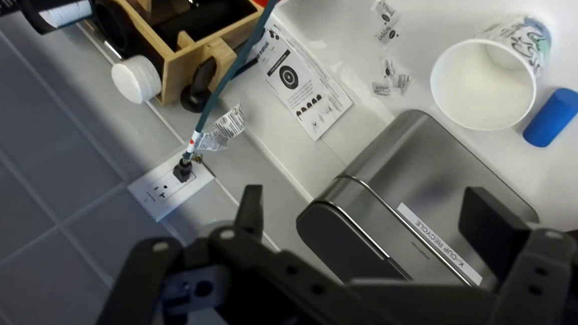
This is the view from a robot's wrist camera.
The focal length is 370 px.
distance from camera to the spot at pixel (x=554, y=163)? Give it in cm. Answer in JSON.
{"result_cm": 43.1}
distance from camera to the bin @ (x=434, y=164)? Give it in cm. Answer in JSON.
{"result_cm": 46.1}
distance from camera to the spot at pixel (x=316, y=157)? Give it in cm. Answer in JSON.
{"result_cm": 68.7}
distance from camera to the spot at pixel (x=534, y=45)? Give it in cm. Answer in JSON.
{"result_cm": 32.9}
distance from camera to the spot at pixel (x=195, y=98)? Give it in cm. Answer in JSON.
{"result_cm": 58.4}
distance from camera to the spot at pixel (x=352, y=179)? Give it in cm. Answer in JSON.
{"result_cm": 42.8}
